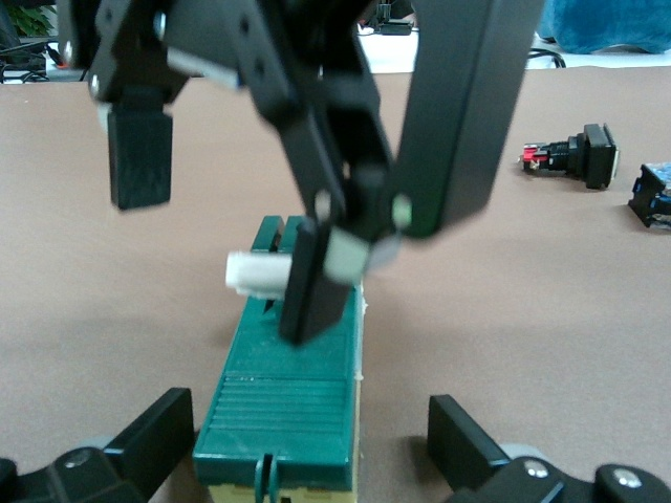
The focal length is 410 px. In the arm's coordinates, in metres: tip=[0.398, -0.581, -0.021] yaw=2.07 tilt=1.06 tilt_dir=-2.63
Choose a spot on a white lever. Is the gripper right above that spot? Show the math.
White lever: at (257, 270)
Where the gripper would land: (313, 409)
Gap right in the picture ≈ -0.015 m
Gap up in the picture ≈ 0.009 m
Picture right, in the arm's axes = (cos(yaw), sin(yaw)) = (cos(2.07), sin(2.07)) = (-0.479, 0.878)
Picture up, in the arm's axes = (-sin(yaw), cos(yaw)) = (-0.878, -0.479)
Move = gap right × picture right + gap up × picture up = -0.015 × (-0.479, 0.878) + 0.009 × (-0.878, -0.479) = (-0.001, -0.017) m
New position = tip + move = (0.398, -0.581) + (-0.001, -0.017) = (0.397, -0.598) m
Length of the move = √((-0.001)² + (-0.017)²) = 0.017 m
Lined up (within 0.02 m)? 0.017 < 0.02, so yes
